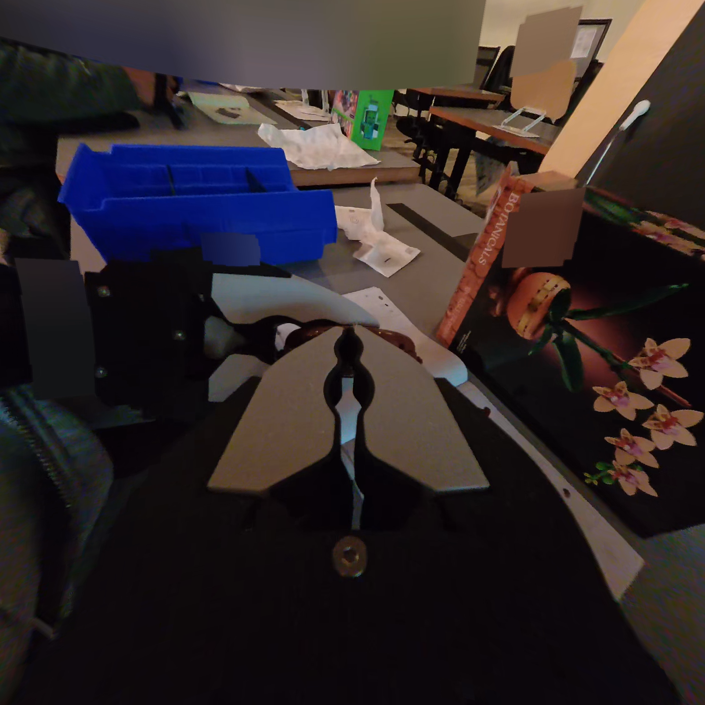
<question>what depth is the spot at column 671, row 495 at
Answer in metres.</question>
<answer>0.217 metres</answer>
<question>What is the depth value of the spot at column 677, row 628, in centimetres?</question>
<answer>20.8 centimetres</answer>
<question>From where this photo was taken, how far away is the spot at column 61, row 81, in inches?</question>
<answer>22.2 inches</answer>
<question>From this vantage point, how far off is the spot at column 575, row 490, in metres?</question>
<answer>0.267 metres</answer>
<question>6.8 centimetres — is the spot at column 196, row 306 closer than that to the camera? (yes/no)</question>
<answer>No</answer>
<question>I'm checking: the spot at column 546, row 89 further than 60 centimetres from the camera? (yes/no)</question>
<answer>Yes</answer>
